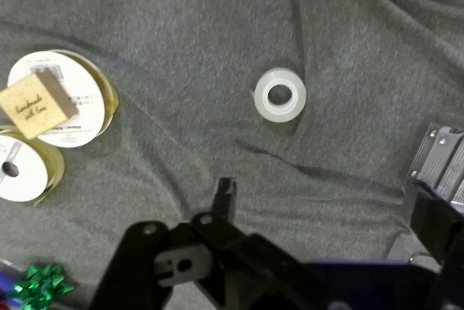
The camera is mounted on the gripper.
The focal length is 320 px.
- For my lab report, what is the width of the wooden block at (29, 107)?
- 65 mm
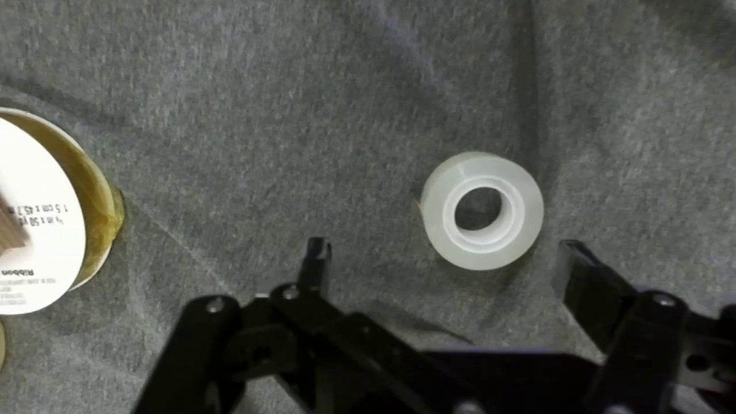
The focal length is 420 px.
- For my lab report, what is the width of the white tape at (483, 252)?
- 58 mm
